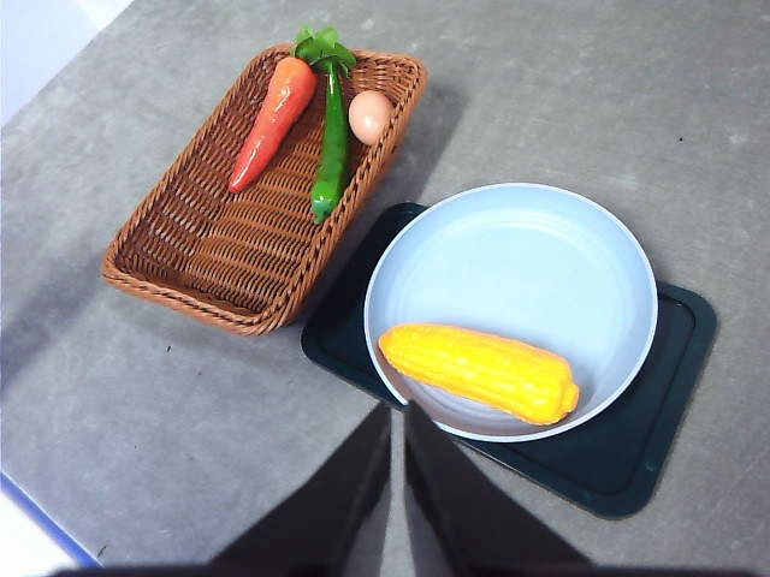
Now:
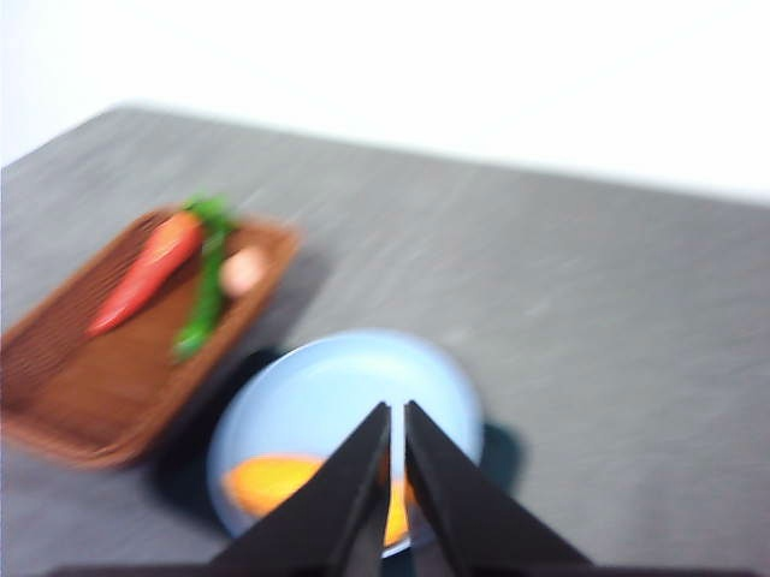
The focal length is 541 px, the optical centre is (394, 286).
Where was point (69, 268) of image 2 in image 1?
[196, 121]
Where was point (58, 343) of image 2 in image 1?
[199, 203]
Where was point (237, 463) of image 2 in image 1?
[385, 326]
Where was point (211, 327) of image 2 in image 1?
[344, 178]
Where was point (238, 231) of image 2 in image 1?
[358, 66]
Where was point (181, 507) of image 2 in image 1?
[335, 366]
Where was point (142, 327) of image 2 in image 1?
[275, 182]
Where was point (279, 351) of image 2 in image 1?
[417, 204]
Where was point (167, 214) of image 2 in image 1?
[283, 51]
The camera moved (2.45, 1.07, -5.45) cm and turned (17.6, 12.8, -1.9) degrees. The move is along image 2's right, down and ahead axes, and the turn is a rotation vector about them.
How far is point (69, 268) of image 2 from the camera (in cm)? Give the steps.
In image 1: (196, 121)
Lens distortion: small
With the camera's turn undone = (196, 121) rotated by (-17.6, -12.8, 1.9) degrees = (61, 275)
Shift in x = 61 − 69 = -8 px, too small to triangulate
Depth by eye ≈ 63.6 cm
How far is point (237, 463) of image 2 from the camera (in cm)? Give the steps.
In image 1: (385, 326)
Lens distortion: small
With the camera's turn undone = (385, 326) rotated by (-17.6, -12.8, 1.9) degrees = (251, 505)
Shift in y = 505 − 463 = 42 px
Pixels from centre = 505 − 286 = 219 px
Depth = (focal length × move down − pixels from centre × move ahead) / shift = (541 × 1.07 − 219 × (-5.45)) / 42 = (578.87 − (-1193.55)) / 42 = 1772.42 / 42 = 42.2 cm
